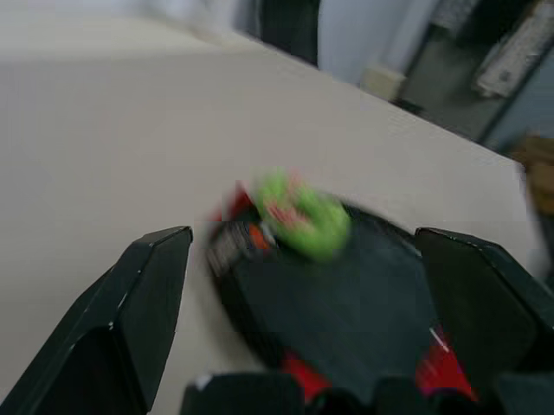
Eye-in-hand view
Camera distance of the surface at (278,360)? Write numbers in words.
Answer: Seventeen centimetres.
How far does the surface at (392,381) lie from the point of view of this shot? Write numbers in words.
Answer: Five centimetres.
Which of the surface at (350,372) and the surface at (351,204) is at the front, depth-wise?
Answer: The surface at (350,372).
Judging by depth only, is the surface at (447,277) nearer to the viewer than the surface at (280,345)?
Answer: Yes.
